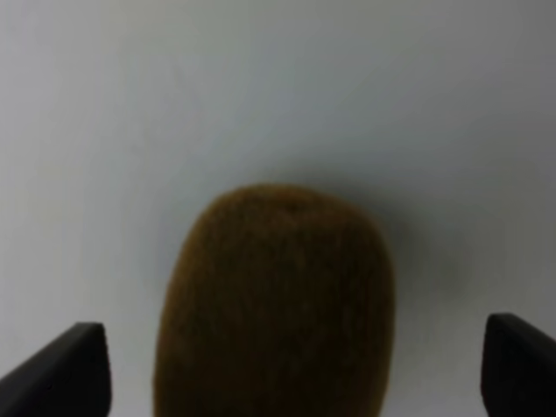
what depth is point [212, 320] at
It's roughly 5 in from the lens.
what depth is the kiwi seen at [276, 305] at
It's roughly 5 in from the lens.
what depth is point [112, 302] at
It's roughly 6 in from the lens.
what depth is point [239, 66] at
It's roughly 6 in from the lens.
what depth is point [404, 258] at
It's roughly 6 in from the lens.
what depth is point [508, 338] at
It's roughly 4 in from the lens.
